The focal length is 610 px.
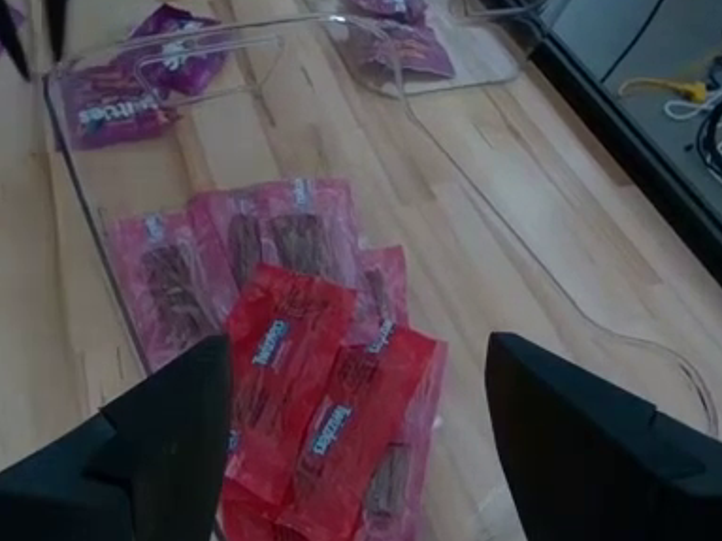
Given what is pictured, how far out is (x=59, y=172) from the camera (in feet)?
1.115

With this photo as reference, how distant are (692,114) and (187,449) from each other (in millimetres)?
2344

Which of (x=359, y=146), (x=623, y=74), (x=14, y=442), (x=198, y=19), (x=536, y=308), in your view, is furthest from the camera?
(x=623, y=74)

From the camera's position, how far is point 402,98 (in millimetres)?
456

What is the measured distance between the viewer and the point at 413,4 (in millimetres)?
516

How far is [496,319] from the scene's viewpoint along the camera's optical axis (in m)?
0.356

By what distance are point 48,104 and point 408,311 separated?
260 millimetres

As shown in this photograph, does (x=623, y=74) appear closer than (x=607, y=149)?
No

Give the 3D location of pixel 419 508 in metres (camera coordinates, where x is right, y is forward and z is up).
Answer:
(0.025, 0.280, -0.106)

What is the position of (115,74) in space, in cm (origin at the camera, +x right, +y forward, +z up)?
(-16.4, 39.1, 13.1)

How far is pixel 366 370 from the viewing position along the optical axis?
0.289 metres

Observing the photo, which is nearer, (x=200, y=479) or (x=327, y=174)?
(x=200, y=479)

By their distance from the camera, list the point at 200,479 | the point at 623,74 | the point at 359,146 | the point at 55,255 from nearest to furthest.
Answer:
1. the point at 200,479
2. the point at 55,255
3. the point at 359,146
4. the point at 623,74

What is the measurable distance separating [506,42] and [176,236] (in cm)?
34.6

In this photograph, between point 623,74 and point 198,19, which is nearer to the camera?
point 198,19

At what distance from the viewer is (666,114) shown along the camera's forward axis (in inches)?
81.27

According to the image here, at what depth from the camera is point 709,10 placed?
103.13 inches

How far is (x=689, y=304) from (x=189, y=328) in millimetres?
300

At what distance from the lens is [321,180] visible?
36.1cm

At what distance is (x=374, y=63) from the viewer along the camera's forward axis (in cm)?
47.2

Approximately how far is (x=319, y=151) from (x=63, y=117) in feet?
0.540

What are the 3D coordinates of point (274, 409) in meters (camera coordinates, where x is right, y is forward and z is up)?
(-0.039, 0.268, -0.061)

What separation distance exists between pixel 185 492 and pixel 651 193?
0.441 metres
